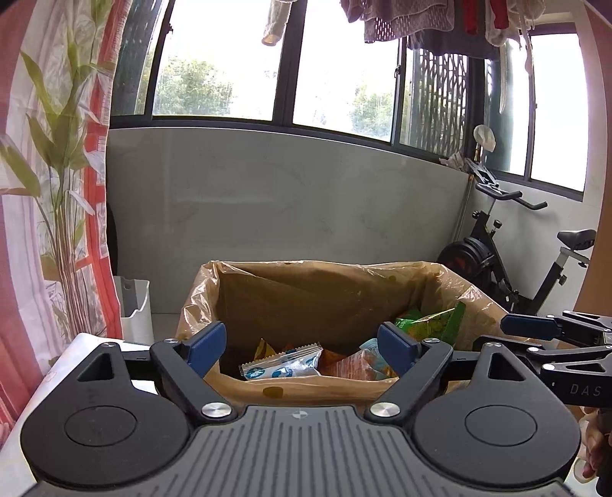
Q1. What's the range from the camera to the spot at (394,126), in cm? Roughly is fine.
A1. Roughly 165 centimeters.

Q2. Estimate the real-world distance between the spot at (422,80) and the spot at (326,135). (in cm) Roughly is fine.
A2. Straight line: 99 centimeters.

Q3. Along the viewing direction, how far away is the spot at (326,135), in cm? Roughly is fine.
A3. About 153 centimeters.

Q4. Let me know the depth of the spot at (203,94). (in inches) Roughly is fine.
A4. Somewhere near 51 inches.

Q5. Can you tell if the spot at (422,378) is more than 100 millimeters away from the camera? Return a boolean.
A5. False

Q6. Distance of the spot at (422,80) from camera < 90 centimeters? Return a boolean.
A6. False

